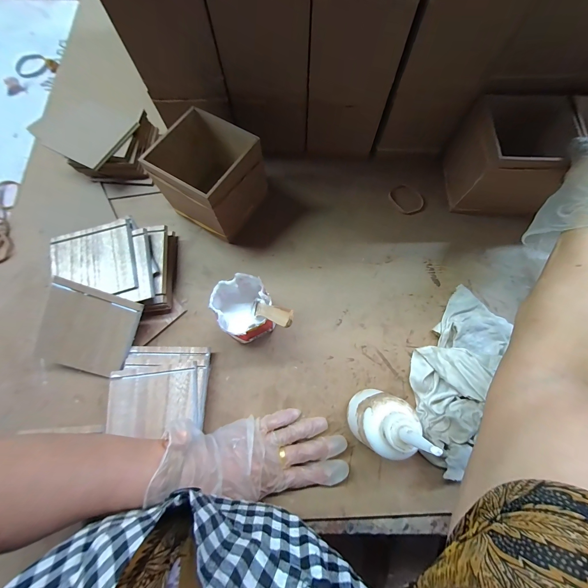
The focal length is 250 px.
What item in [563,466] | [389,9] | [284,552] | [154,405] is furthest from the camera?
[389,9]

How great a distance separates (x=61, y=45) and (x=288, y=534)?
3.141 feet

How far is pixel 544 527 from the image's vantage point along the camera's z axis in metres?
0.14

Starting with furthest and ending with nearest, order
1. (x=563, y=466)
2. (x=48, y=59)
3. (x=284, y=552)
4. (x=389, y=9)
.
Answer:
(x=48, y=59)
(x=389, y=9)
(x=284, y=552)
(x=563, y=466)

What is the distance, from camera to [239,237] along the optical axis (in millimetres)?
401

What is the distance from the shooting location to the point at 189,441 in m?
0.26

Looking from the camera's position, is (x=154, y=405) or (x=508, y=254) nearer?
(x=154, y=405)

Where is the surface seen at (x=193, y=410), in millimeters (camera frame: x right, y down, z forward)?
(-121, 141, 307)

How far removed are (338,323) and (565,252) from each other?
251mm

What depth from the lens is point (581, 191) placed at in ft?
0.87

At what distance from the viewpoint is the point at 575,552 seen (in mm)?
129

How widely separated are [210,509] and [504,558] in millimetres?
187

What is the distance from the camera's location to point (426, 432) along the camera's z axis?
293mm

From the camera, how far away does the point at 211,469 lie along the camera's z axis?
0.832 ft

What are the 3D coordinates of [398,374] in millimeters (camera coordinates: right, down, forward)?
(140, 108, 337)

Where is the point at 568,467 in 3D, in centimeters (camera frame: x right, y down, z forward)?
(16.8, 10.6, 15.3)

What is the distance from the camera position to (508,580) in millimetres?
133

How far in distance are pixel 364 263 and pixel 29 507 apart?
421 millimetres

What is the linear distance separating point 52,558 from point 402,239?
1.581ft

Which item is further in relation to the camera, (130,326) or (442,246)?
(442,246)

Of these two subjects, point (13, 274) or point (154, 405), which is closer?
point (154, 405)

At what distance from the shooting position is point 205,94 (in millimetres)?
368

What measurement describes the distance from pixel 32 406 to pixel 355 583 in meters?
0.41
